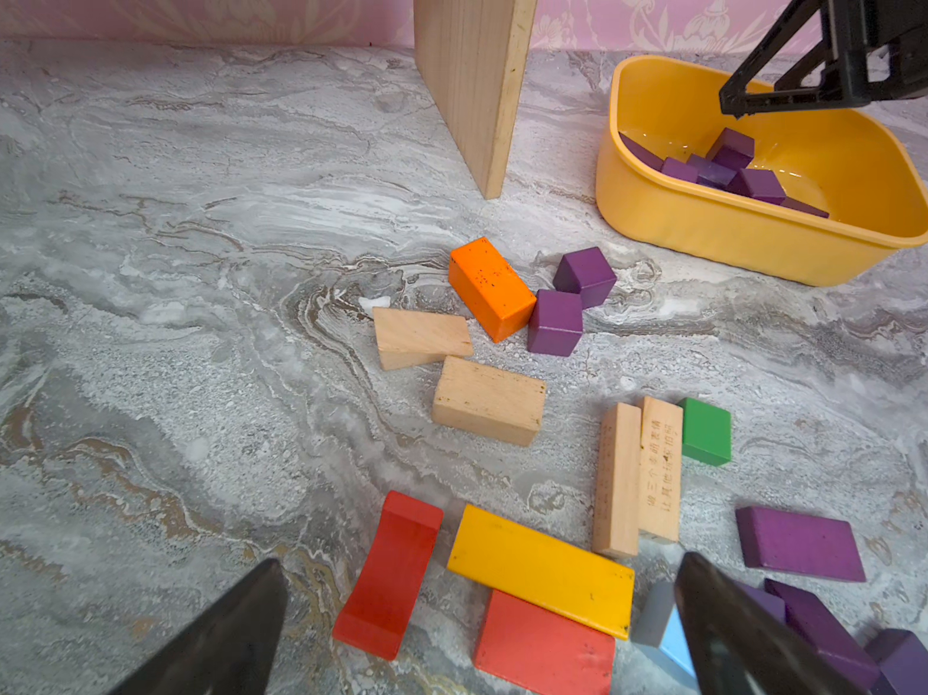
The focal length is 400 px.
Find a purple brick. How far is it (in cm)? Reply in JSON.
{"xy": [792, 542], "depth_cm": 21.8}
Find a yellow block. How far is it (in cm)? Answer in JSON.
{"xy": [508, 557], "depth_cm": 19.5}
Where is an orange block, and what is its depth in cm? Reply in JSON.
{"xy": [496, 296], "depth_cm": 25.2}
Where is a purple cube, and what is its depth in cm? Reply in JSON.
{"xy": [583, 276], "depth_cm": 26.8}
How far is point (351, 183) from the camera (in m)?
0.33
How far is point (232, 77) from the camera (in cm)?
37.0
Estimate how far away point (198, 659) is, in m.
0.07
